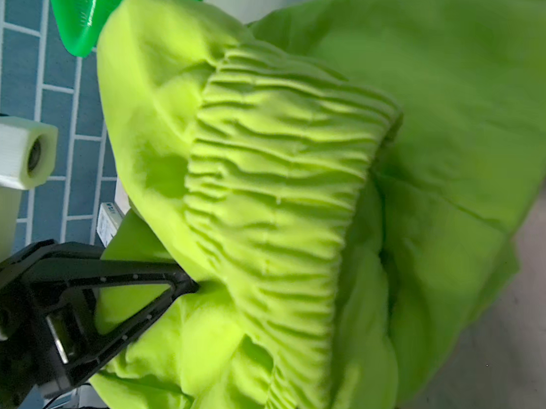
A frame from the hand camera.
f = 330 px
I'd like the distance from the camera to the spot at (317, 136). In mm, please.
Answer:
It's roughly 72 millimeters from the lens.
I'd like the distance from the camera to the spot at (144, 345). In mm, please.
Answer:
It's roughly 230 millimeters from the lens.
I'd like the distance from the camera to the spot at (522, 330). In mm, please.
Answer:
It's roughly 144 millimeters from the lens.
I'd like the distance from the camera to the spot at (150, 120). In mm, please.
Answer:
It's roughly 121 millimeters from the lens.
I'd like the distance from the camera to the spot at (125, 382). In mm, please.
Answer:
It's roughly 233 millimeters from the lens.
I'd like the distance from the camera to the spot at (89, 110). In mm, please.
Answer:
It's roughly 580 millimeters from the lens.
